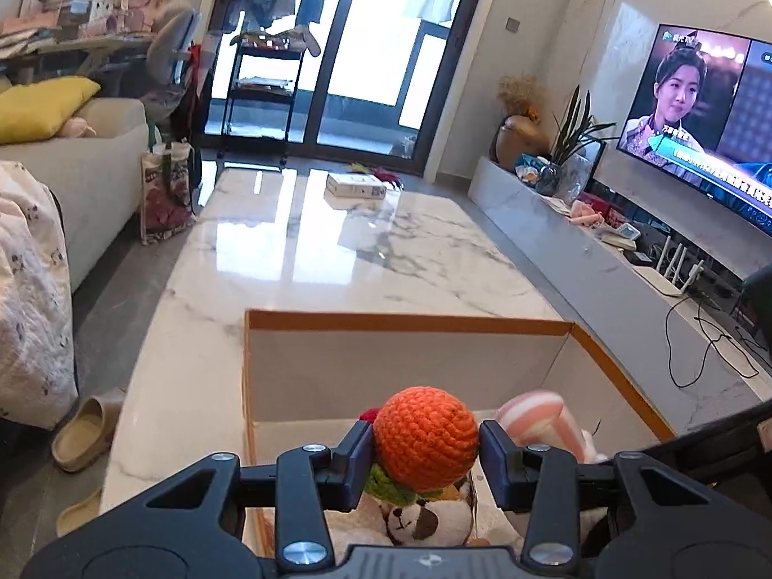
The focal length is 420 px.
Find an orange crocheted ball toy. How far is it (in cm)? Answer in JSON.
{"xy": [425, 433], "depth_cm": 13.5}
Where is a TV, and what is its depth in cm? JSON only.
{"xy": [744, 101], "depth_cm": 100.1}
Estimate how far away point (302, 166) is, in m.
2.424
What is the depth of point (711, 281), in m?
1.310
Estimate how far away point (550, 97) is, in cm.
232.7
